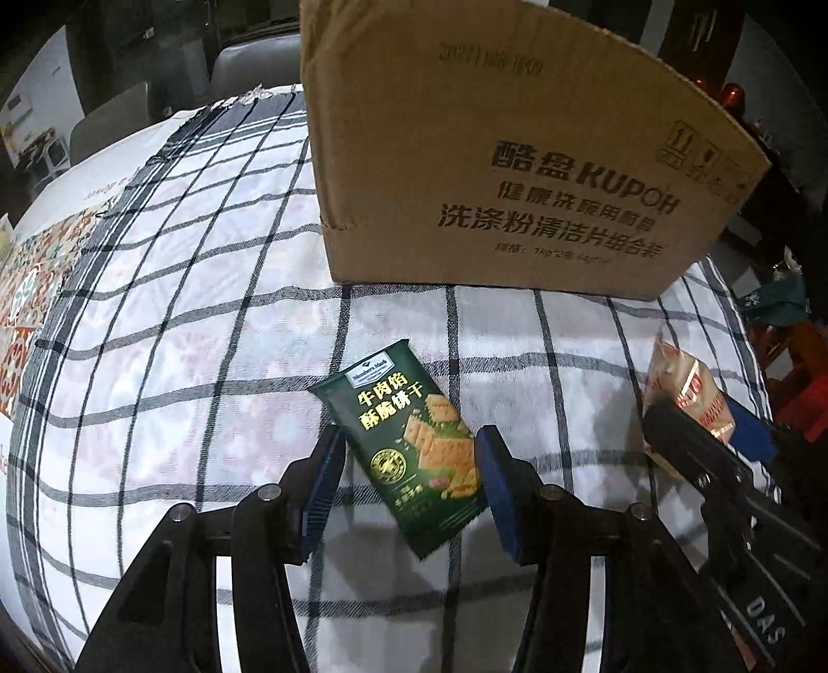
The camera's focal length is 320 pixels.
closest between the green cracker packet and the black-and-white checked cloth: green cracker packet
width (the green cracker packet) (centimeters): 4.6
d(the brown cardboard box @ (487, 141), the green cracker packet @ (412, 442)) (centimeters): 12.0
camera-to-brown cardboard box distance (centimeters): 9.3
